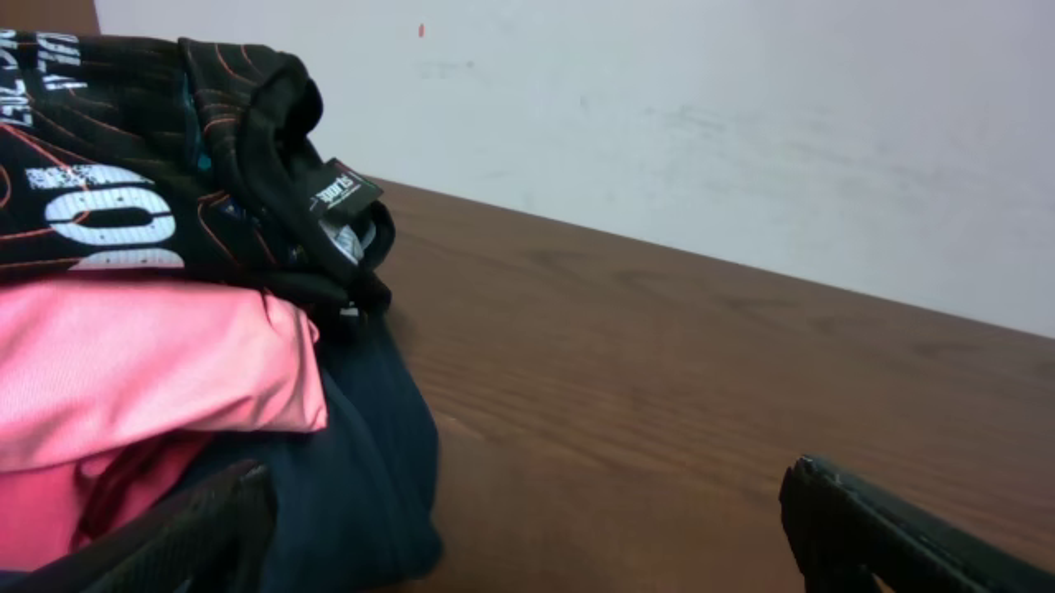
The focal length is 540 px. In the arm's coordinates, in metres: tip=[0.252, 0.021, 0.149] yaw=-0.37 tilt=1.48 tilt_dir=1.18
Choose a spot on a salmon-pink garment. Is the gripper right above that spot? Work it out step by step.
Salmon-pink garment: at (140, 359)
Going straight down, the gripper lands: below the image
Offset right in the image ≈ -0.114 m
Offset up in the image ≈ 0.068 m
Image right, in the arm's axes = (cos(yaw), sin(yaw)) = (cos(-0.37), sin(-0.37)) = (0.932, -0.362)
Image up, in the arm's axes = (-sin(yaw), cos(yaw)) = (0.362, 0.932)
Move = offset right × image right + offset up × image up = -0.114 × (0.932, -0.362) + 0.068 × (0.362, 0.932) = (-0.082, 0.105) m
Goal = tip + move = (0.252, 0.021) + (-0.082, 0.105) = (0.170, 0.126) m
Distance to move = √((-0.082)² + 0.105²) = 0.133 m
Lined up (within 0.02 m)? 0.133 ≥ 0.02, so no
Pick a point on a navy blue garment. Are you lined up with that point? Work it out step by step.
Navy blue garment: at (353, 471)
Going straight down, the gripper lands: below the image
Offset right in the image ≈ -0.051 m
Offset up in the image ≈ 0.089 m
Image right, in the arm's axes = (cos(yaw), sin(yaw)) = (cos(-0.37), sin(-0.37)) = (0.932, -0.362)
Image up, in the arm's axes = (-sin(yaw), cos(yaw)) = (0.362, 0.932)
Move = offset right × image right + offset up × image up = -0.051 × (0.932, -0.362) + 0.089 × (0.362, 0.932) = (-0.015, 0.101) m
Goal = tip + move = (0.252, 0.021) + (-0.015, 0.101) = (0.237, 0.122) m
Distance to move = √((-0.015)² + 0.101²) = 0.102 m
Lined up (within 0.02 m)? 0.102 ≥ 0.02, so no
